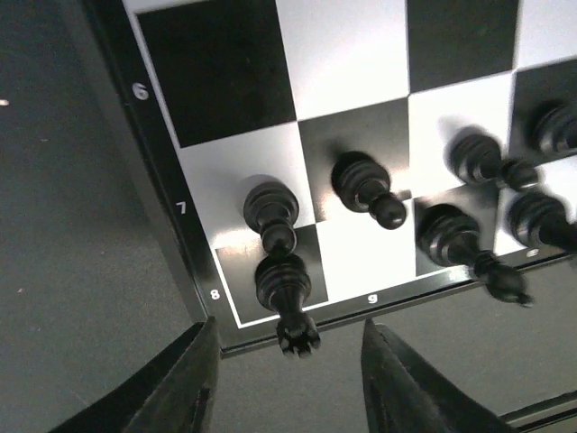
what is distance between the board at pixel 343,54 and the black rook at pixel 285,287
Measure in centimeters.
6.6 cm.
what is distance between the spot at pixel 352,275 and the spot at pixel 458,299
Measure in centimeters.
6.8 cm.
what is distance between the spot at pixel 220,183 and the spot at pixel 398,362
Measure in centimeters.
6.2 cm.
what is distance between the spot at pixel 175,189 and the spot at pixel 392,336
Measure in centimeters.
6.7 cm.
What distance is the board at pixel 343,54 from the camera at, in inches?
3.5 in.
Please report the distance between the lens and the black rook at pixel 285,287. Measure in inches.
4.2 in.
